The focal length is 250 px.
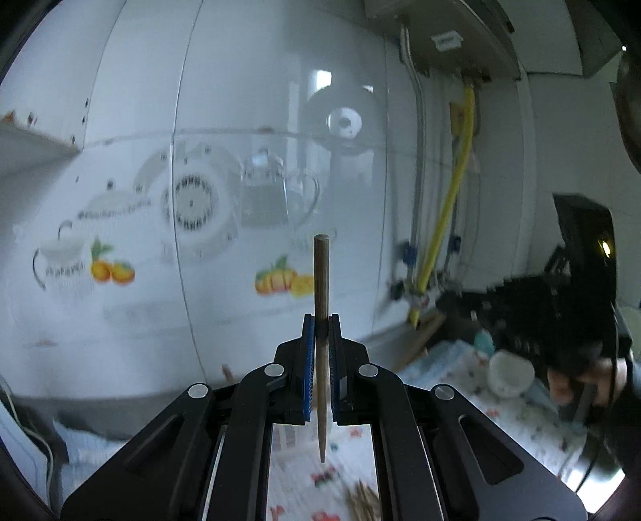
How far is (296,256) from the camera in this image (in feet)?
1.145

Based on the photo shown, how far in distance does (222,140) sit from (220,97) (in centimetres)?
5.7

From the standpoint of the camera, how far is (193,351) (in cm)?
29.9

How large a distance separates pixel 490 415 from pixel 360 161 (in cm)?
55.2

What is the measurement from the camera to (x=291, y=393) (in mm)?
73

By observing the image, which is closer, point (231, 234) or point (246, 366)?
point (231, 234)

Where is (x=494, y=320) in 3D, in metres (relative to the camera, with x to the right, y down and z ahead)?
(0.123, 0.044, 0.142)

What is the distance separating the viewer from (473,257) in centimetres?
57.6

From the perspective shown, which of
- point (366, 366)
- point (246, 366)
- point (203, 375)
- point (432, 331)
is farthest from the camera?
point (432, 331)

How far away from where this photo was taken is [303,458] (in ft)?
0.991

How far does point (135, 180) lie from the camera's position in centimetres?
21.0

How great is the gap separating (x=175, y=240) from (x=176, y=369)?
19.0 cm

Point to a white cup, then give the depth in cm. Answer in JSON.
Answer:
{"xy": [509, 373], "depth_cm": 41.2}

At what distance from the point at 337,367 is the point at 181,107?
0.305 m

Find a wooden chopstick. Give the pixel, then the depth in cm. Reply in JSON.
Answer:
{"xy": [321, 289], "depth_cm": 11.4}

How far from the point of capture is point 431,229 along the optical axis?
0.501 m

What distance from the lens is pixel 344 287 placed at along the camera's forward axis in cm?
41.1

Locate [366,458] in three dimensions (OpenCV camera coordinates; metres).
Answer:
(0.072, 0.326, 0.302)

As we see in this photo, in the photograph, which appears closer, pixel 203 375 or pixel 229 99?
pixel 229 99
